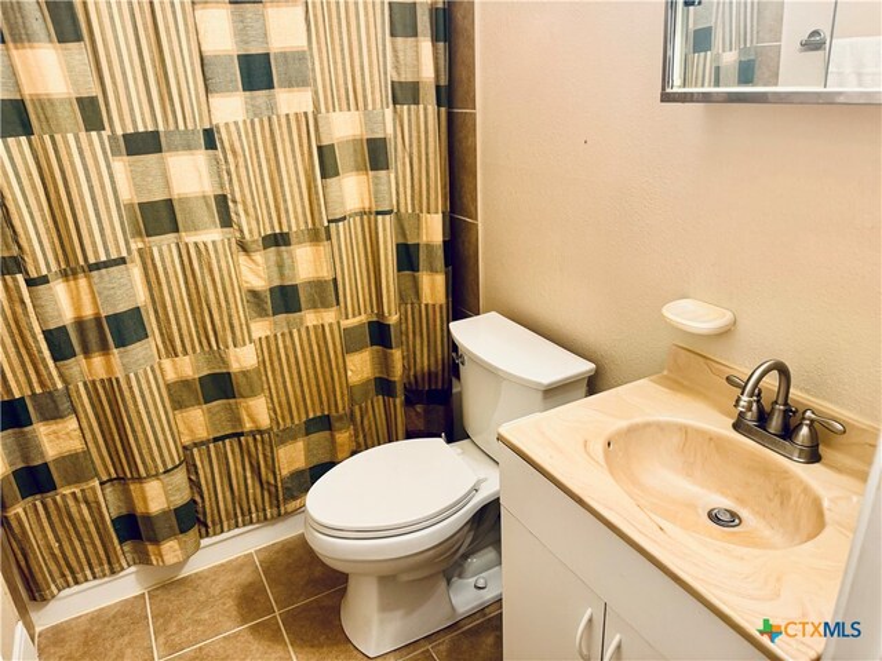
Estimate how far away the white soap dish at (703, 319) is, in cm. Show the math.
Opposite edges: (662, 307), (733, 326)
Real size ≈ 14.9 cm
Size in pixels = √((733 − 662)² + (326 − 307)²) = 73 px
Focal length ≈ 620 px
Depth = focal length × real size ÷ size in pixels = 620 × 14.9 ÷ 73 = 126.5 cm
